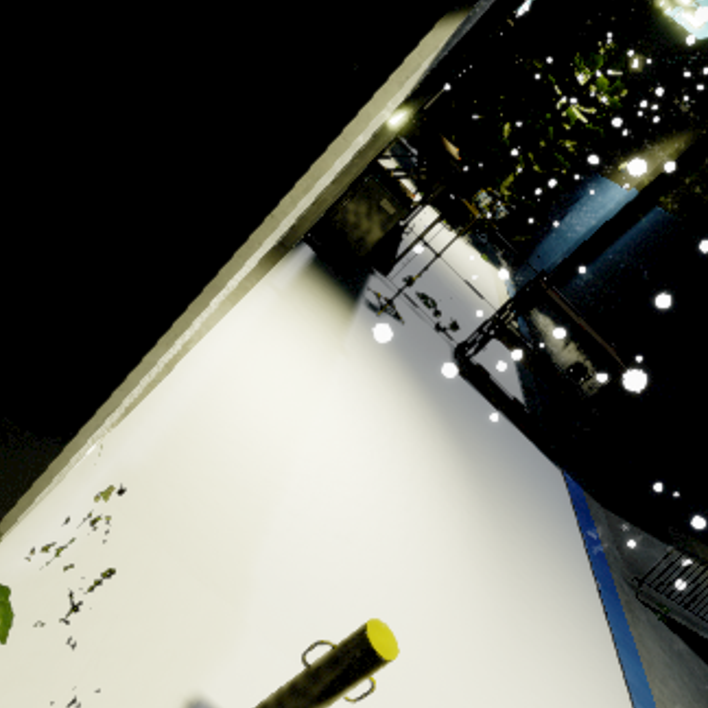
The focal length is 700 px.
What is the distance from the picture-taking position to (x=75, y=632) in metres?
3.60

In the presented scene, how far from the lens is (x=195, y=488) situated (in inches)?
210

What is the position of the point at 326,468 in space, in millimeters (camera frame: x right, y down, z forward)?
(-294, 1129, 6999)

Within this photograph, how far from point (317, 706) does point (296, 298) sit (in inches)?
262

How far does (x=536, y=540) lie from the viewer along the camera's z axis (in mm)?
9827

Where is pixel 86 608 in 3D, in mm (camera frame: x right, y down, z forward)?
(-1451, 1365, 3737)

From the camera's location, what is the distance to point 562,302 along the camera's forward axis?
1301 cm

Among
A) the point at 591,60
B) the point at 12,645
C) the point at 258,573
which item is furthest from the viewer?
the point at 591,60

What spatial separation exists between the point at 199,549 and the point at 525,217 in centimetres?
2480

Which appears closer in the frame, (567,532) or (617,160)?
(567,532)

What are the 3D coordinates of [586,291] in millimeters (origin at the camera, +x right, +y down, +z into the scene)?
(6551, -1810, 20320)

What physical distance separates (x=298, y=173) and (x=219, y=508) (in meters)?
3.53

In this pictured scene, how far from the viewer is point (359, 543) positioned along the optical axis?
21.4 feet

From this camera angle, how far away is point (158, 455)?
527cm

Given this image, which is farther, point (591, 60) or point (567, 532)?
point (591, 60)

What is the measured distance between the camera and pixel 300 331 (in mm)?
8967

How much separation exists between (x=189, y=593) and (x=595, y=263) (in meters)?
19.4

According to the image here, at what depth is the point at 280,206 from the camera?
2.52m

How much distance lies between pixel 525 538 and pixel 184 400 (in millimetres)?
5564

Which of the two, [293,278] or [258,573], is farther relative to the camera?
[293,278]

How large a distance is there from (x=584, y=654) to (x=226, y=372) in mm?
5312

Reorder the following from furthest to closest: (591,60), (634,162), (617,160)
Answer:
(617,160) > (591,60) > (634,162)

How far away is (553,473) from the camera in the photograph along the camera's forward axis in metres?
12.8
